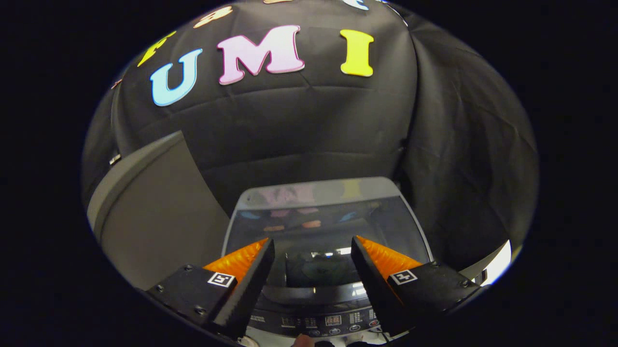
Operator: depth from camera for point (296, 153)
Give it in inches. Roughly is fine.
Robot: 25 in
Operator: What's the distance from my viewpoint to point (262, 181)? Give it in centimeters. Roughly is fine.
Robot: 69 cm
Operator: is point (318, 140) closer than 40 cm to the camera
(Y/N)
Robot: N
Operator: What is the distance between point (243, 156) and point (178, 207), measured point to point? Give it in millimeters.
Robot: 426 mm
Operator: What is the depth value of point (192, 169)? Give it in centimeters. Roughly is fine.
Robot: 62 cm
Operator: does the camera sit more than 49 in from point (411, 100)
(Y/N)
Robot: N
